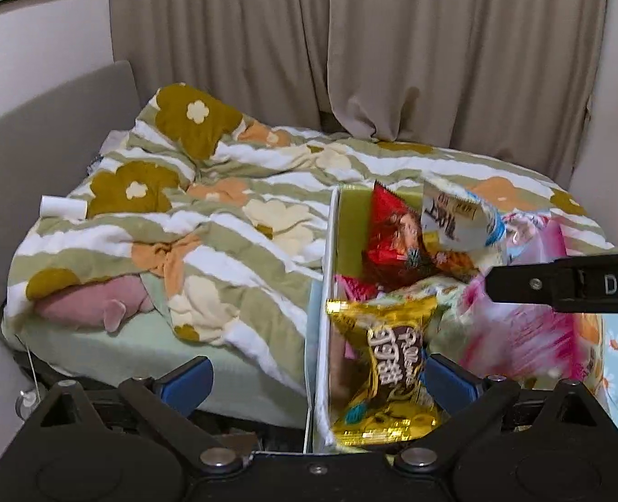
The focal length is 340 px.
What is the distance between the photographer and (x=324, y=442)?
6.67 inches

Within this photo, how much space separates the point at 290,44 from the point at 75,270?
111.4 cm

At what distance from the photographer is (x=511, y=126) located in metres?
1.24

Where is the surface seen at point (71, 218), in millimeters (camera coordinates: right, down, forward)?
(-590, -94, 694)

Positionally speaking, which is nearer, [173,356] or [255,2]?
[173,356]

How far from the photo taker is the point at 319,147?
1116 millimetres

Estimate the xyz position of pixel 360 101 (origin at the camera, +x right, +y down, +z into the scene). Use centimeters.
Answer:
(19.9, -59.6, 124.8)

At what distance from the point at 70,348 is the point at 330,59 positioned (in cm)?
121.0

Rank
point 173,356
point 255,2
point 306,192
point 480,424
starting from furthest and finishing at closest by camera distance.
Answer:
point 255,2
point 306,192
point 173,356
point 480,424

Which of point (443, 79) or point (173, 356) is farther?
point (443, 79)

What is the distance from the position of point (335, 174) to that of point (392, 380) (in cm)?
89.5

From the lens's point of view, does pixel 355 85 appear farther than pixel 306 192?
Yes

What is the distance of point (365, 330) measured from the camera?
0.21 m

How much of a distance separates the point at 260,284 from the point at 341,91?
913 millimetres

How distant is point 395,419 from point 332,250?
0.15 meters

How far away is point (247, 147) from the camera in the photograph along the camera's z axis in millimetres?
1052

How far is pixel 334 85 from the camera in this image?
1.17 metres

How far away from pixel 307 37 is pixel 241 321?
1.10m

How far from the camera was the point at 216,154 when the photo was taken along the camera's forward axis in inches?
40.82

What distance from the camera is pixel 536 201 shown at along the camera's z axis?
39.48 inches

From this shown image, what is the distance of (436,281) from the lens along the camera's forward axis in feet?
0.93

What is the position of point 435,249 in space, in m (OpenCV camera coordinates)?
(0.114, -0.003, 0.292)

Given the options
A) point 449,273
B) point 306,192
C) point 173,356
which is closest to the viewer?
point 449,273
